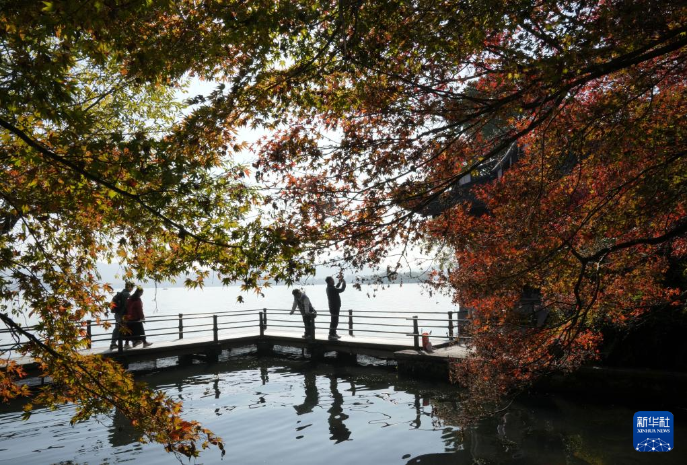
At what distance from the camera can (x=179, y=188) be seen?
16.7 feet

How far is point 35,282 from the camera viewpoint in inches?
250

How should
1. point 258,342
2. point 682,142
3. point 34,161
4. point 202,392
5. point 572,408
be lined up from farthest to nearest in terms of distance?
point 258,342, point 202,392, point 572,408, point 682,142, point 34,161

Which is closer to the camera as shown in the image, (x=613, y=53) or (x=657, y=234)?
(x=613, y=53)

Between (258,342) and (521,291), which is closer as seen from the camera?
(521,291)

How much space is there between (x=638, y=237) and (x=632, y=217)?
122cm

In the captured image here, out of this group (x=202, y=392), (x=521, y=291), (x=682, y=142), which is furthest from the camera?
(x=202, y=392)

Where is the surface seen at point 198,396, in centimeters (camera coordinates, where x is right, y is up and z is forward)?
(-411, -464, 1414)

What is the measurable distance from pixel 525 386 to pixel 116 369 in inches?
308

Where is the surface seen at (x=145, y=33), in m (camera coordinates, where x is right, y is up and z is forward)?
(-2.41, 2.43, 6.08)

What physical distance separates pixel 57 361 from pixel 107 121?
5.80m

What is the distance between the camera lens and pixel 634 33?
4988 millimetres

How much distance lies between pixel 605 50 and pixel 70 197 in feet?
20.7

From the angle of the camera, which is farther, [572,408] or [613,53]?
[572,408]

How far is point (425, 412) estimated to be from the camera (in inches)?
465

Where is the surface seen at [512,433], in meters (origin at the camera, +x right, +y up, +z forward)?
(3.46, -4.10, 10.20)

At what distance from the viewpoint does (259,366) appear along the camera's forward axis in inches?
719

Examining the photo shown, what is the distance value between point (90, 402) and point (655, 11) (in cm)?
774

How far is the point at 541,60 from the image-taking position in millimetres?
4691

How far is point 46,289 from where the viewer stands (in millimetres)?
6648

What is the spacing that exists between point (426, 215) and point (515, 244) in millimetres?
1445

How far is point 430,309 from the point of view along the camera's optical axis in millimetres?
63094

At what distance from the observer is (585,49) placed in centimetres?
472
